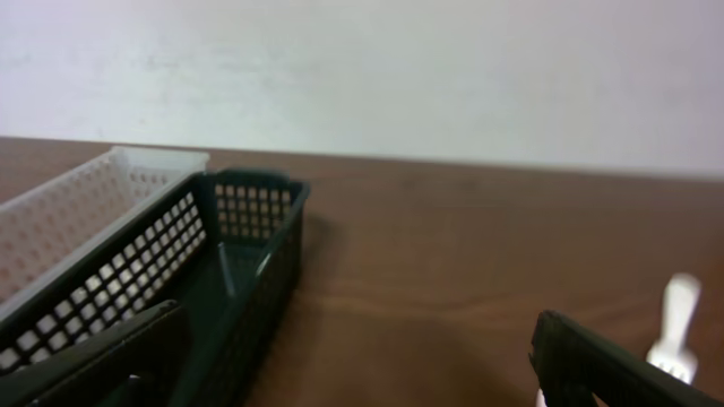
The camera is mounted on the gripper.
Operator: How far away does the spot at [557, 362] sit from the point where this was shot?
Robot: 84 mm
Operator: What's the range from the camera to the black basket at pixel [244, 260]?
Robot: 380 mm
Operator: So how far away from us is the spot at [315, 146] in this picture?
Robot: 631 mm
Operator: Estimate the distance from the camera to the fork at pixel [677, 328].
Robot: 314 mm
Operator: Find the distance between the fork at pixel [677, 328] and the black basket at pixel [244, 260].
Robot: 402 mm
Operator: Tell me how far it is between the spot at [398, 345] and the spot at [617, 309].
Robot: 209 mm
Operator: Tell me which of the spot at [398, 345] and the spot at [86, 280] sits nearer to the lens.
Robot: The spot at [86, 280]
